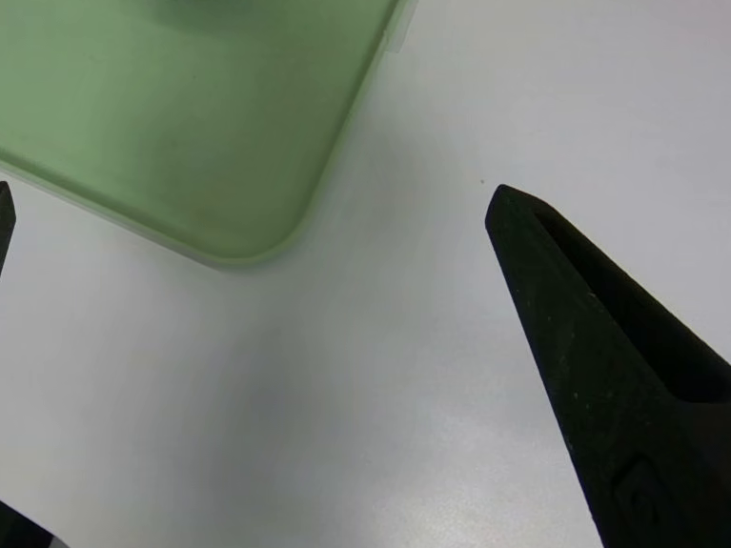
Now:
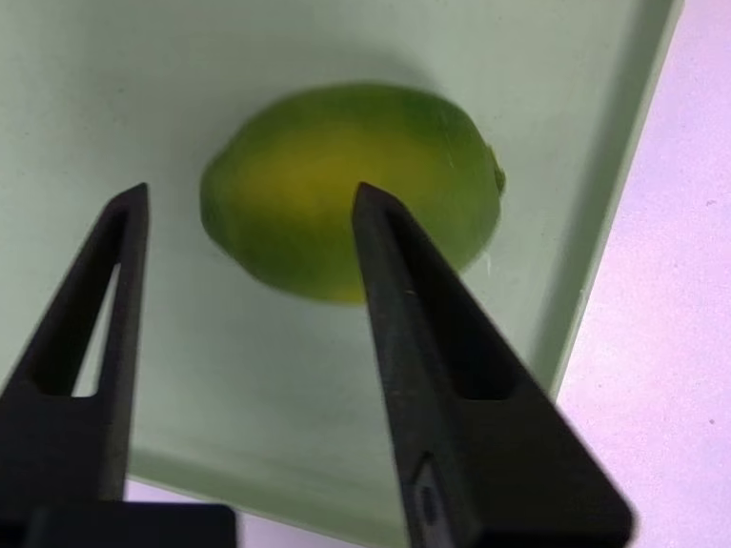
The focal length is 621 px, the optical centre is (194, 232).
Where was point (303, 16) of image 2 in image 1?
out of view
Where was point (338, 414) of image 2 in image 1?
[189, 141]
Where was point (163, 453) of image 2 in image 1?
[38, 162]
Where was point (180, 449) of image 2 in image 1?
[53, 161]
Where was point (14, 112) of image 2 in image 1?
out of view
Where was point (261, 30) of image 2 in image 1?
out of view
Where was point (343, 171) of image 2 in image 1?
out of view
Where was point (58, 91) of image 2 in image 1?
out of view
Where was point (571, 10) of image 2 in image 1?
out of view
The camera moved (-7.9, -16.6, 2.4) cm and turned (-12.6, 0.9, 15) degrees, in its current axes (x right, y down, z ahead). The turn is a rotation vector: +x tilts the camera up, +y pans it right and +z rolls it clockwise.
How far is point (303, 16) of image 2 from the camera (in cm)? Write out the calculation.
In image 1: out of view, so can't triangulate
Depth ≈ 21.1 cm
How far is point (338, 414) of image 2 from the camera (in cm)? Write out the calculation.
In image 1: (189, 141)
Lens distortion: small
Without the rotation = (189, 141) rotated by (12.6, -0.9, -15) degrees = (135, 2)
Parallax in y = 2 - 414 = -412 px
Pixels from centre = 2 - 232 = -230 px
Depth = (focal length × move down - pixels from centre × move ahead) / parallax = (621 × (-16.6) - (-230) × 2.4) / (-412) = (-10308.6 - (-552)) / (-412) = -9756.6 / (-412) = 23.7 cm
